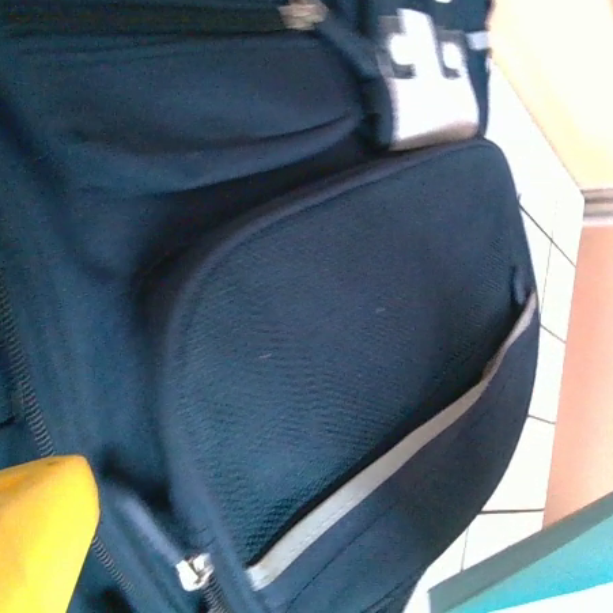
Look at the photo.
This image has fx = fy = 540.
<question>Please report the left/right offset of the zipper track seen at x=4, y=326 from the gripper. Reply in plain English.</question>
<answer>8.9 centimeters left, roughly.</answer>
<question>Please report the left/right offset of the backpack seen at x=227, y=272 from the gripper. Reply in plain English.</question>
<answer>3.7 centimeters left, roughly.</answer>
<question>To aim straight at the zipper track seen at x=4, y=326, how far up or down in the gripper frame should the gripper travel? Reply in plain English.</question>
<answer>I'd say 0.5 centimeters up.</answer>
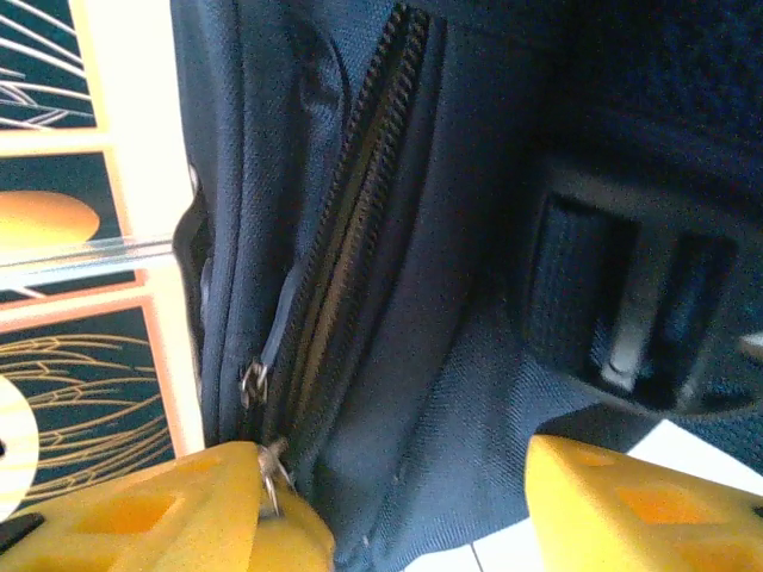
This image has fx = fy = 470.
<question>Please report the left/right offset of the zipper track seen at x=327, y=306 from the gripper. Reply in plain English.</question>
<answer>1.2 centimeters left, roughly.</answer>
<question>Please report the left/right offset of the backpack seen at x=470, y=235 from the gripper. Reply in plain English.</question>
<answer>1.3 centimeters right, roughly.</answer>
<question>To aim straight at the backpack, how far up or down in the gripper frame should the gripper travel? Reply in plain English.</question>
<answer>I'd say 4.5 centimeters up.</answer>
